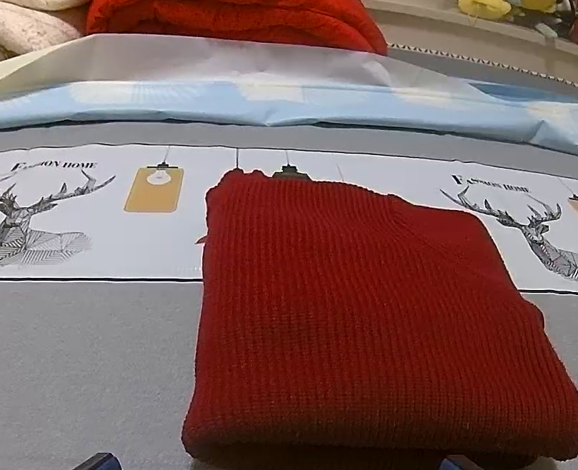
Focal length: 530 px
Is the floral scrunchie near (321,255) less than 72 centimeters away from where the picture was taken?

No floral scrunchie visible.

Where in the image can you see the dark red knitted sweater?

(370,333)

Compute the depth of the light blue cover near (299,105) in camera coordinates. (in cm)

90.5

